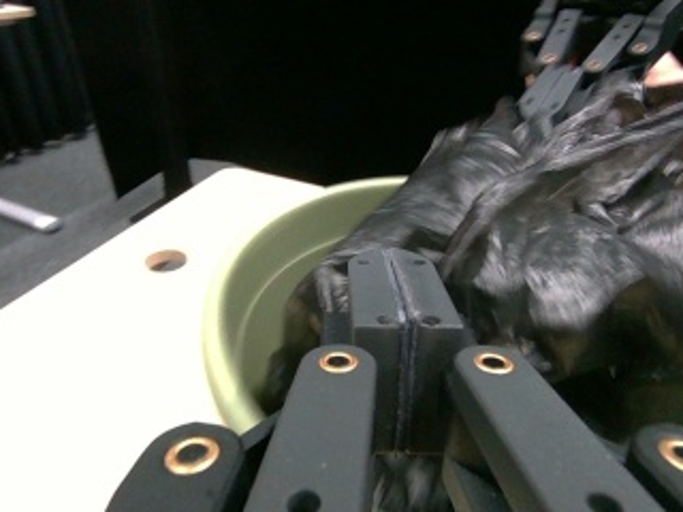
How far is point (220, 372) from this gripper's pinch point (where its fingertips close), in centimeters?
6.7

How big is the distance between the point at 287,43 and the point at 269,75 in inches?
4.65

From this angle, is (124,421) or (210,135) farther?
(210,135)

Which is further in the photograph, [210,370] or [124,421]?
[124,421]

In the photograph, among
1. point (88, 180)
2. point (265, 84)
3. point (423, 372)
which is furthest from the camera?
point (88, 180)

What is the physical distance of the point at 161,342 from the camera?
1.395 ft

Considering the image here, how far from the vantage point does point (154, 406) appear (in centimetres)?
36.9

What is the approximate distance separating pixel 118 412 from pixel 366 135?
1.120m

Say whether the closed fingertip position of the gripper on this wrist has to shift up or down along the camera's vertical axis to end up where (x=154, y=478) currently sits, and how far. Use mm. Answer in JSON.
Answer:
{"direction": "down", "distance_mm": 17}

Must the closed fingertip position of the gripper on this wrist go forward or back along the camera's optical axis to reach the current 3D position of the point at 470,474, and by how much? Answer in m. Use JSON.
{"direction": "back", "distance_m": 0.042}

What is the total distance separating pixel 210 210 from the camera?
626 millimetres

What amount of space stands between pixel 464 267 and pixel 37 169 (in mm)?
2500

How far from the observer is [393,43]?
1.186m

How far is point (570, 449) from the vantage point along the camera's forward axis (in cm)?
5.3

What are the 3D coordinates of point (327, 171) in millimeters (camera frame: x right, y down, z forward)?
(-44, -271, 1496)

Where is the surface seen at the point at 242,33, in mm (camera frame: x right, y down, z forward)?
(-297, -668, 1386)

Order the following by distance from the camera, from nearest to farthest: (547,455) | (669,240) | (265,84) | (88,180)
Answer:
(547,455) → (669,240) → (265,84) → (88,180)

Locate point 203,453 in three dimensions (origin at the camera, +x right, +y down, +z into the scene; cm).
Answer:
(-1.7, 2.4, 5.7)

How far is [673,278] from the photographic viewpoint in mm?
128

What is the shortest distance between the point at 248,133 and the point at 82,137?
1.404m

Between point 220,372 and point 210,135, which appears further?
point 210,135

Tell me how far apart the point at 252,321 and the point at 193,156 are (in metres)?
1.671

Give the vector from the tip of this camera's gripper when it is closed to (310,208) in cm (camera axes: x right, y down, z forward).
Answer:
(-2.7, -3.3, 13.6)

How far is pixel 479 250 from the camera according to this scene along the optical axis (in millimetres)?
129

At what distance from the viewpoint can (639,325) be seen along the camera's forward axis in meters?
0.128

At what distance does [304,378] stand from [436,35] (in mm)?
1215

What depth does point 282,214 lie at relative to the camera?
23.4 cm
